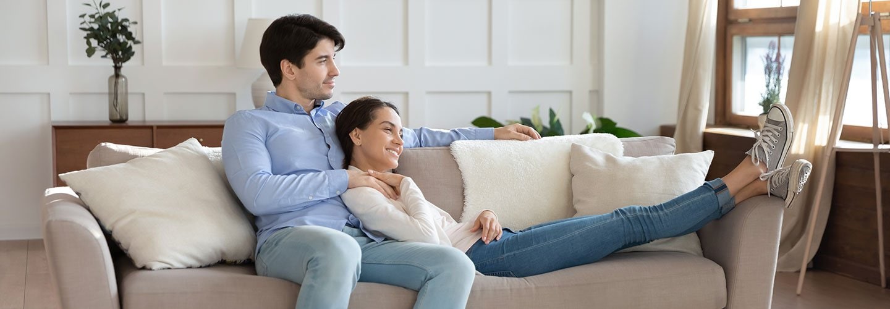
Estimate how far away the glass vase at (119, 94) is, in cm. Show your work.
Opposite edges: (117, 66), (118, 123)
Physical size ≈ 29.2 cm
Size in the image = √((118 - 117)² + (123 - 66)²) = 57 px
Focal length ≈ 890 px
Depth = focal length × physical size / size in the image = 890 × 29.2 / 57 = 455.9 cm
